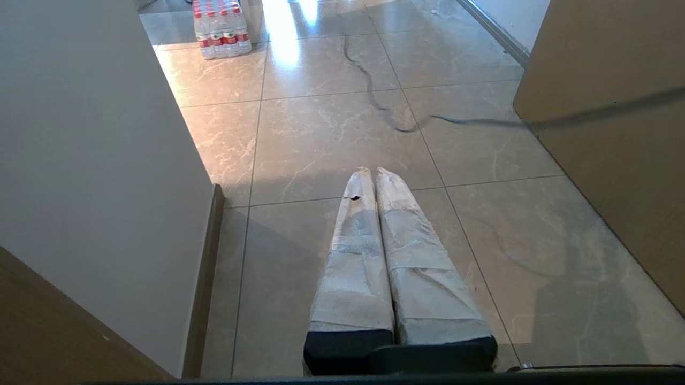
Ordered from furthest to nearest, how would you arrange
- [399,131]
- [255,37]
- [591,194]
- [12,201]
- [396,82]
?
[255,37] > [396,82] > [399,131] > [591,194] > [12,201]

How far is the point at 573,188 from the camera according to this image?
1.065 metres

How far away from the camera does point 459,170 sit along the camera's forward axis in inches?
44.74

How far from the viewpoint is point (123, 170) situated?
21.72 inches

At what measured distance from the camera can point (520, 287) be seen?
844 mm

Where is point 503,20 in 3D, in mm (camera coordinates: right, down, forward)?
(810, -907, 1756)

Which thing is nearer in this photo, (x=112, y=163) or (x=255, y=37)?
(x=112, y=163)

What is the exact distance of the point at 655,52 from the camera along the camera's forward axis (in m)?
0.776

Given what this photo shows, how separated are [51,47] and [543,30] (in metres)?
1.283

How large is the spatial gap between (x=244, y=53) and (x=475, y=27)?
4.187ft

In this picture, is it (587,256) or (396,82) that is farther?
(396,82)

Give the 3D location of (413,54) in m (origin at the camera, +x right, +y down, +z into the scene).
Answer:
(0.344, -0.712, 1.721)

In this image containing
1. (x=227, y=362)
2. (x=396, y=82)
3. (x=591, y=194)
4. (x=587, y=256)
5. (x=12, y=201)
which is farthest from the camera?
(x=396, y=82)

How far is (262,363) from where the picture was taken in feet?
2.410

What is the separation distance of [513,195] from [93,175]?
3.398 feet

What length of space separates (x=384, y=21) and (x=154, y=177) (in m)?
1.789

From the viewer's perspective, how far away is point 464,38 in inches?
72.15

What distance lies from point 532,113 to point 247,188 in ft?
3.363

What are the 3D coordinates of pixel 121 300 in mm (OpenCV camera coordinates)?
(-327, 150, 505)

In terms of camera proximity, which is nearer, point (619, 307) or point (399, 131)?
point (619, 307)

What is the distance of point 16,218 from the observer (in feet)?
1.128

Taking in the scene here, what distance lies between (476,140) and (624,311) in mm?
670

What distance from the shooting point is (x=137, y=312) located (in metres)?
0.546
